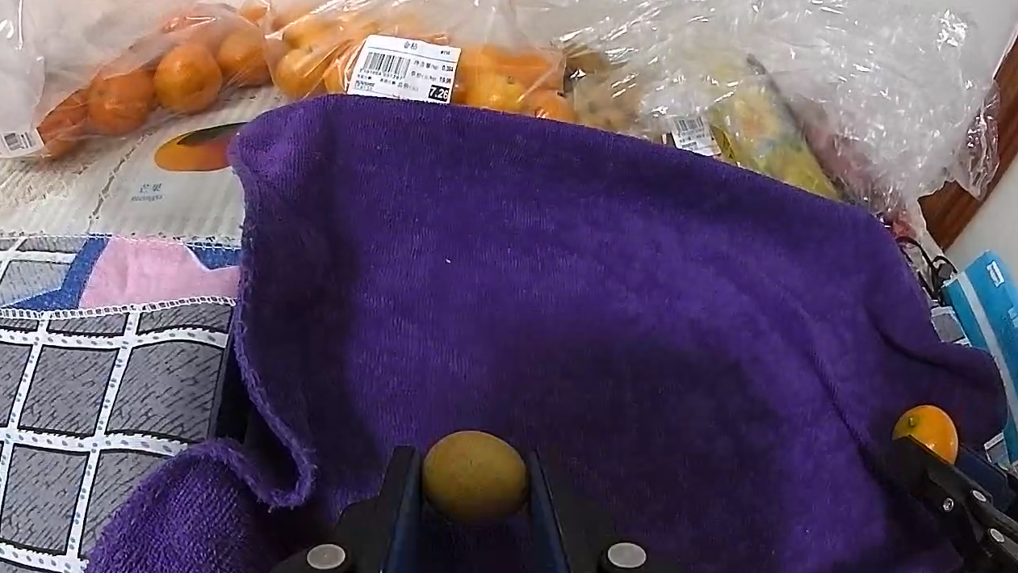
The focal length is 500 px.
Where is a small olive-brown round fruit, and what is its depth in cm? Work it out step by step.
Location: (474, 475)
Opposite edges: (475, 431), (475, 521)
Size in the image = 521 - 431 = 90 px
Actual size ≈ 2.1 cm
Distance = focal length × actual size / size in the image = 500 × 2.1 / 90 = 11.7 cm
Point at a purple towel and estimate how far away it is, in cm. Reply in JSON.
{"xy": [562, 292], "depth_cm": 18.4}
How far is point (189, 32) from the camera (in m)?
0.207
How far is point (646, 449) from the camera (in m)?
0.152
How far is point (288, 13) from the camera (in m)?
0.225
